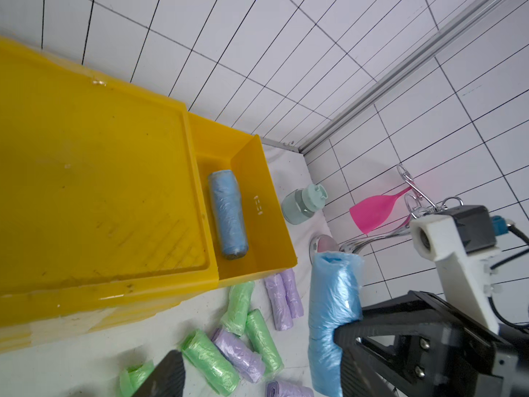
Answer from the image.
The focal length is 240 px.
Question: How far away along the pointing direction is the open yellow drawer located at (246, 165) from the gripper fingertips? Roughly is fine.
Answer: 12in

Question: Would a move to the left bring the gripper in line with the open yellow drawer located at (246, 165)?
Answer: yes

